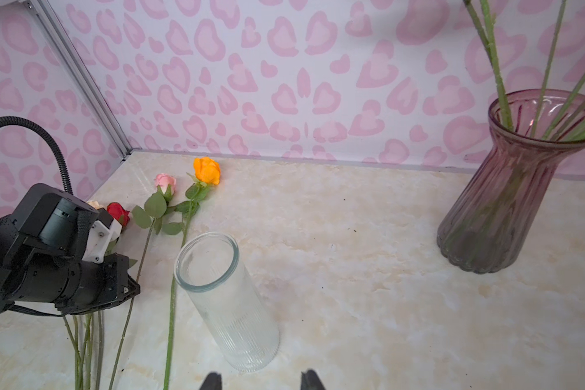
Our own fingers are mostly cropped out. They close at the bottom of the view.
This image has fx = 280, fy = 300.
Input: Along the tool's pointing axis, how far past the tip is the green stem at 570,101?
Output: 24.2 cm
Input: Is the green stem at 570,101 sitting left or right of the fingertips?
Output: Right
